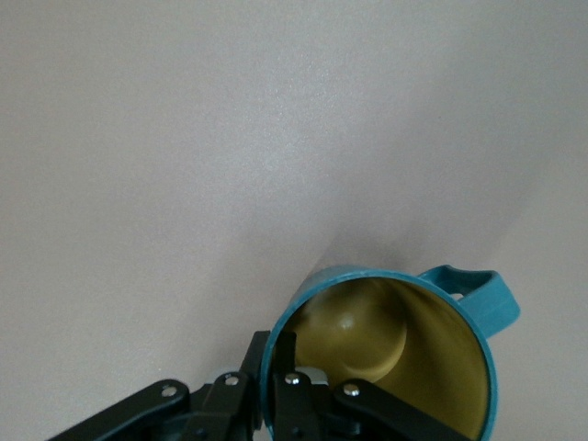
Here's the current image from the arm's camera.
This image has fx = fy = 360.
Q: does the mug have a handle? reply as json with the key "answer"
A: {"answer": "yes"}
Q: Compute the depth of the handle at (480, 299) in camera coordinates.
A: 14.5 cm.
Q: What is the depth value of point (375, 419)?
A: 9.6 cm.
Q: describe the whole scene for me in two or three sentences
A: a blue mug with a yellowish inside sits near the bottom right on a plain, pale grey surface. black gripper fingers with metal screws reach in from the bottom edge, at the mug's rim. the rest of the surface is empty apart from some soft shadows.
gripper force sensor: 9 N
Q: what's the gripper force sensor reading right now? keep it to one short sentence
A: the gripper force sensor reads 9 N.
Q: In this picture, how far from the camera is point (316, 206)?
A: 21.8 cm.
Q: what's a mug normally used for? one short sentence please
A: it's normally used for drinking things like coffee or tea.
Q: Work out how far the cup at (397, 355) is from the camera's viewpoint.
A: 19.8 cm.
